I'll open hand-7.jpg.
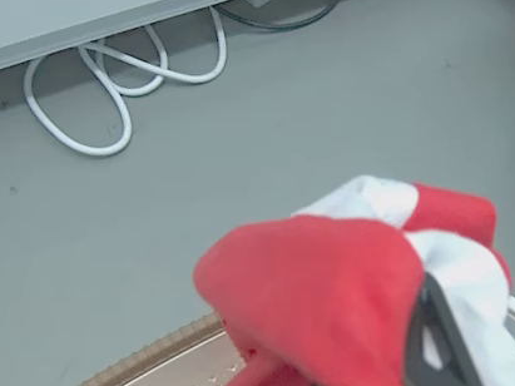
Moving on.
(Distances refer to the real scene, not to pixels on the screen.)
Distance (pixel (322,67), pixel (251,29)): 9.2 cm.
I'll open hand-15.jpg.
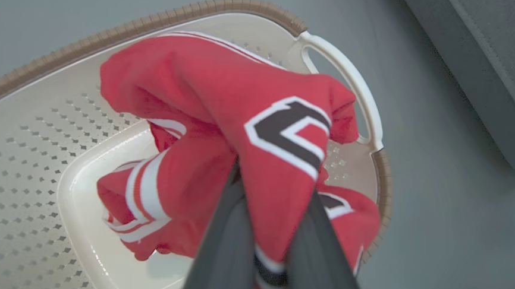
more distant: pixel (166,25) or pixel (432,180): Pixel (432,180).
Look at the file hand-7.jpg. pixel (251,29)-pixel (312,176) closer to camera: Pixel (312,176).
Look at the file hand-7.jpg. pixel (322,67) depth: 65.8 cm.
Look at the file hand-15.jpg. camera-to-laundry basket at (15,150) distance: 24.2 cm.
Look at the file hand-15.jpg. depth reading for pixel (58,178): 31.3 cm.
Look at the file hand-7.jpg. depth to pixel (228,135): 61.6 cm.
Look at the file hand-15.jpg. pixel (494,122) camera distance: 33.0 cm.
